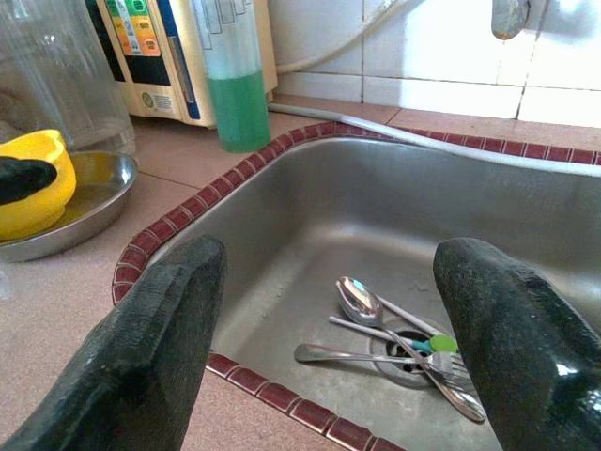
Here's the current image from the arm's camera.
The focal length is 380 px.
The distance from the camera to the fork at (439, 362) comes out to 358 mm.
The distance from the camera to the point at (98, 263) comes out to 289 mm.
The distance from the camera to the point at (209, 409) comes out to 187 mm.
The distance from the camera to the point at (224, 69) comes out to 373 mm.
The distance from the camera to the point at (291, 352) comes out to 392 mm.
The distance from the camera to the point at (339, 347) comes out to 393 mm.
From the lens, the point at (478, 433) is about 312 mm away.
